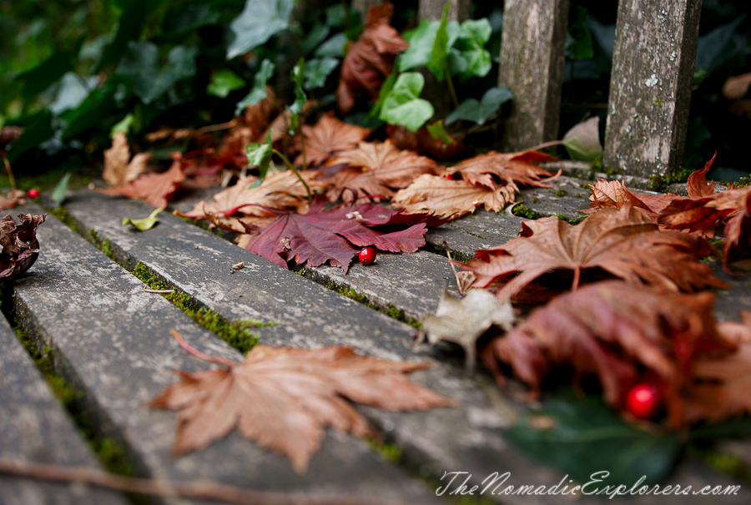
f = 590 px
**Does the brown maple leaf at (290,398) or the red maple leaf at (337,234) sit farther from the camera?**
the red maple leaf

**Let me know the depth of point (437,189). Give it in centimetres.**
35 cm

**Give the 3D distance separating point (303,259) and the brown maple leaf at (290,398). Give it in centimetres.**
12 cm

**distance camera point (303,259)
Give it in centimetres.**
29 cm

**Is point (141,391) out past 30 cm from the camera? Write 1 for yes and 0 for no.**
0

